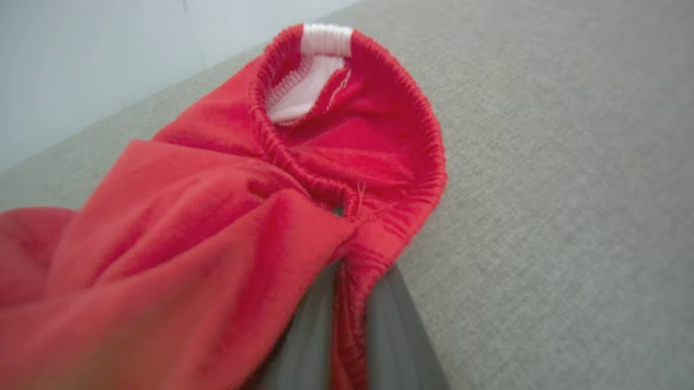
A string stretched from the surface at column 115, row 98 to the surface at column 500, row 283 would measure 25.2 centimeters.
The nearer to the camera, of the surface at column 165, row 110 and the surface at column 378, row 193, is the surface at column 378, row 193.
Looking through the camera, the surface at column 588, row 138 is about 12.5 centimeters away.
